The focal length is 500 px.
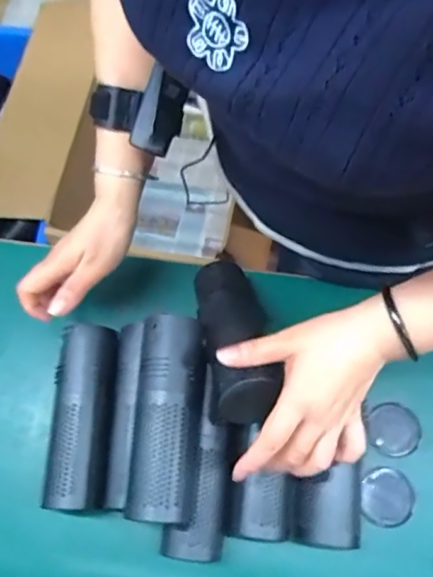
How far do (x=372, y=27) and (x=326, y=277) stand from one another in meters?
0.34

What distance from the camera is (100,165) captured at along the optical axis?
0.44 meters

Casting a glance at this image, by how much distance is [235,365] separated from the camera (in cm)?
38.6

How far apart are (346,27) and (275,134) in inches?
2.34

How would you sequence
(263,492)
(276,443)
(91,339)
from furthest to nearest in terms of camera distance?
(91,339)
(263,492)
(276,443)

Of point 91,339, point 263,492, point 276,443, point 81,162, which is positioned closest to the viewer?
point 276,443

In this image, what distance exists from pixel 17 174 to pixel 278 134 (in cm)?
96.9

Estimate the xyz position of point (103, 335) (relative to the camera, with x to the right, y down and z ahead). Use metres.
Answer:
(-0.110, 0.045, 0.484)

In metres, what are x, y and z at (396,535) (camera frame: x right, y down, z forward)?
(0.165, 0.226, 0.464)

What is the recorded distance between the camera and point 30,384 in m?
0.51

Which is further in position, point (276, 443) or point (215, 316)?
point (215, 316)

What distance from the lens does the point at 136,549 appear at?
1.559ft

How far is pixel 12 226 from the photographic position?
1.04m

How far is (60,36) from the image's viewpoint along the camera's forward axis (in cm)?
121.4

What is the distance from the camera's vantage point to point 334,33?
20.2 centimetres

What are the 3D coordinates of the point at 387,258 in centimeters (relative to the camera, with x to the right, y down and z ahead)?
(16.6, -3.0, 48.9)

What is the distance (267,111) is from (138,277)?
1.133ft

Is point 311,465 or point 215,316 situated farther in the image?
point 215,316

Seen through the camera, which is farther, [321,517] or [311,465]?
[321,517]

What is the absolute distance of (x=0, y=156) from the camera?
1.09 metres

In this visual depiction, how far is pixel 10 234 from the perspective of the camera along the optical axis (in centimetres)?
102.5

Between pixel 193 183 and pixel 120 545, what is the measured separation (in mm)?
1027

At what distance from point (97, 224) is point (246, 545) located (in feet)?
1.07
